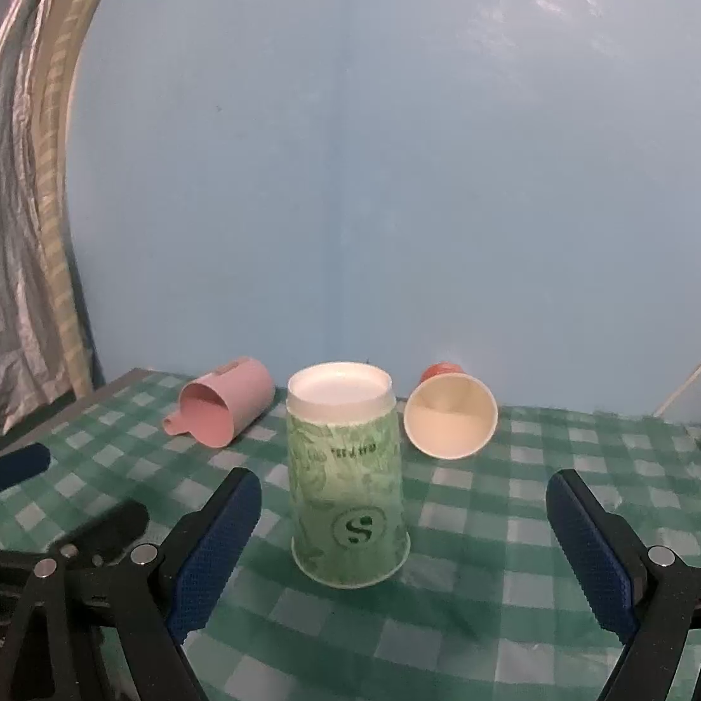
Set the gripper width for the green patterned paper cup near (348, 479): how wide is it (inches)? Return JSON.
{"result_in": 2.5}
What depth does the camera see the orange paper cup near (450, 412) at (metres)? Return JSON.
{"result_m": 0.417}
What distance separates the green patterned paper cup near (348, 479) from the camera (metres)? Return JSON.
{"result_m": 0.197}
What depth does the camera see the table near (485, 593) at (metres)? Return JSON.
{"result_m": 0.219}
